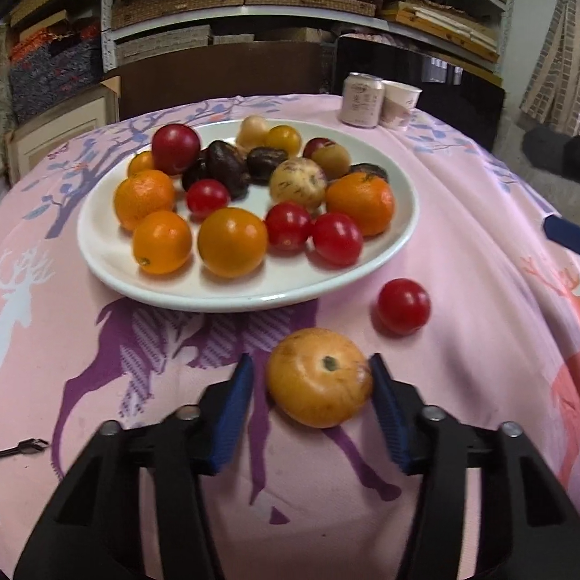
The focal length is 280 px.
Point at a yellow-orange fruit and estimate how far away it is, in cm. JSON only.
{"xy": [319, 378], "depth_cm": 10.0}
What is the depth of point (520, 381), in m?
0.128
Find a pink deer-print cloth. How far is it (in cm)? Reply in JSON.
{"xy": [470, 378], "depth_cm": 13.2}
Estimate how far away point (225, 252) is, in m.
0.130
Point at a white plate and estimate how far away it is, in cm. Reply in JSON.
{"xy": [103, 248], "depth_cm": 13.8}
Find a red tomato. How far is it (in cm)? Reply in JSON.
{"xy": [403, 306], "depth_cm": 13.4}
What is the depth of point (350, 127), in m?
0.381
